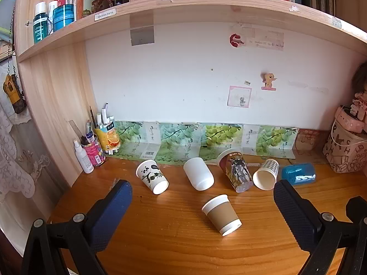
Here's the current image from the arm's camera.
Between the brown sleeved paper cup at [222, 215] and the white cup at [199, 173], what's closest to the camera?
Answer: The brown sleeved paper cup
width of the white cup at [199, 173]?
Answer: Around 6.5 cm
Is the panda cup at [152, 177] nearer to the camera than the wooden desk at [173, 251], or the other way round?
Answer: The wooden desk
